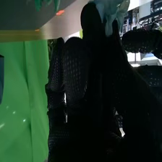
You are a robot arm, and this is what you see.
Question: The spot at <37, 123> is how far from the camera (meters)?
Answer: It's roughly 1.29 m from the lens.

Question: The spot at <30, 129> is how far from the camera (meters)?
Answer: It's roughly 1.20 m from the lens.

Question: The spot at <25, 74> is how far from the camera (meters)?
Answer: It's roughly 1.15 m from the lens.

Question: The spot at <39, 131> is how far from the camera (meters)?
Answer: It's roughly 1.32 m from the lens.

Question: The spot at <22, 44> is how far from the camera (meters)?
Answer: It's roughly 1.13 m from the lens.

Question: The spot at <33, 74> is how far from the camera (meters)?
Answer: It's roughly 1.25 m from the lens.

